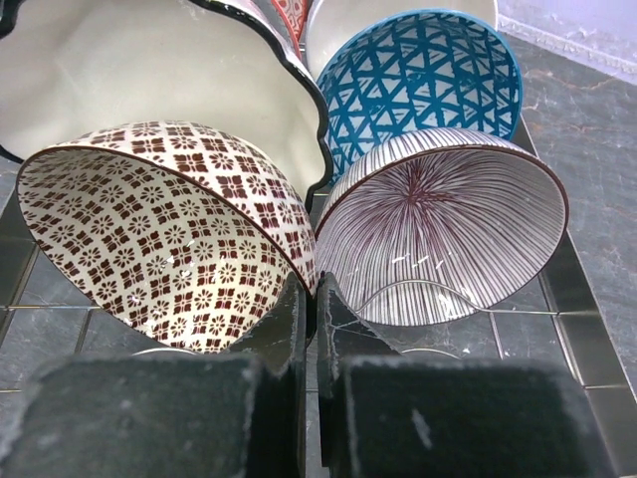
The striped bowl at pixel 448,229 and the blue bowl at pixel 418,81 are 9.5 cm apart.
distance from the surface at 3,362 to the surface at 238,210 is roughly 20.2 cm
Looking at the surface at 577,95 and the blue bowl at pixel 418,81, the one further back is the surface at 577,95.
The camera sees the striped bowl at pixel 448,229 at a depth of 21.8 cm.
